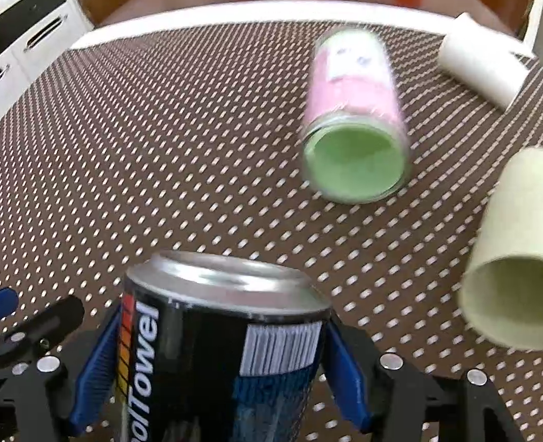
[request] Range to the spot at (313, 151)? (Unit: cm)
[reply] About 18.2 centimeters
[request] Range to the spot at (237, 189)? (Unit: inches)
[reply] About 8.7 inches
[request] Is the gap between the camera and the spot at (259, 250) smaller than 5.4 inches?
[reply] No
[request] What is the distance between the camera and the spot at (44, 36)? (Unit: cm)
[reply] About 94.4 centimeters
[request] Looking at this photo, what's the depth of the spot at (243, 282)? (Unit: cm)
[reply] About 8.4 centimeters
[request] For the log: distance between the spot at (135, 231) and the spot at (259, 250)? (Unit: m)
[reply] About 0.088 meters
